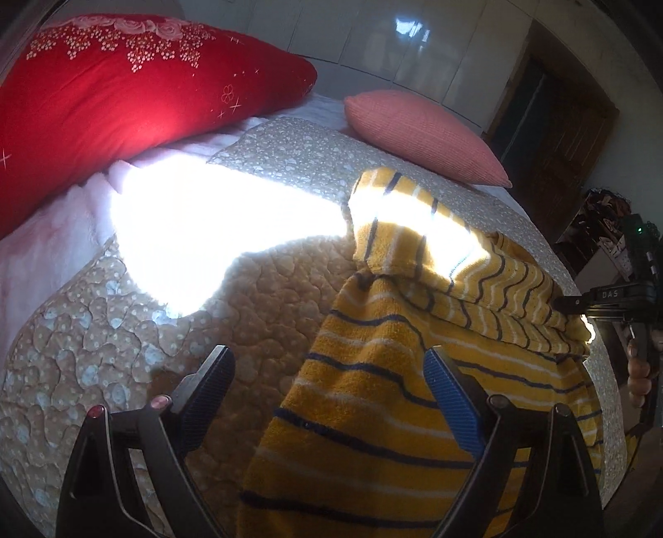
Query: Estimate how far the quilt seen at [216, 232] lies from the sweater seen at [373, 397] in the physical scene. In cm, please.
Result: 17.0 cm
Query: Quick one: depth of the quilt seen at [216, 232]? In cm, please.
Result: 19.3 cm
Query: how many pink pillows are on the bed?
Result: There is one pink pillow.
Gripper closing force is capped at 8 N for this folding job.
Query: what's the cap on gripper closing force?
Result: 8 N.
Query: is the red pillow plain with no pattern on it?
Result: No, it has a floral design and small light markings.
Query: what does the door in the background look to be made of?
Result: Dark brown wood.
